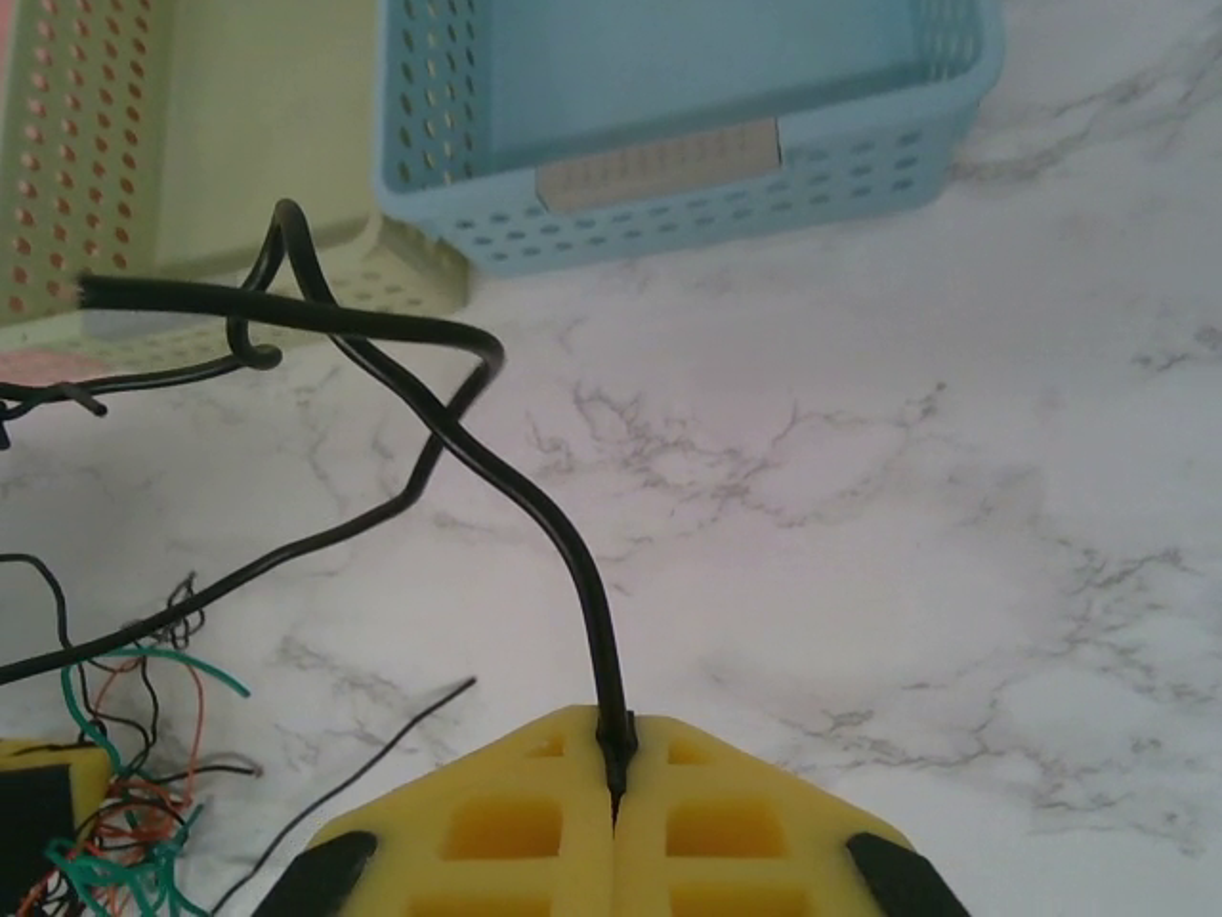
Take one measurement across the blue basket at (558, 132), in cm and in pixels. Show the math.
True size ≈ 20.3 cm
Edges: (377, 137), (959, 137)
Size in pixels = 959 - 377 = 582 px
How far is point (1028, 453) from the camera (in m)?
0.27
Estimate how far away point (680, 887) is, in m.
0.06
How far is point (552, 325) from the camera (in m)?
0.34
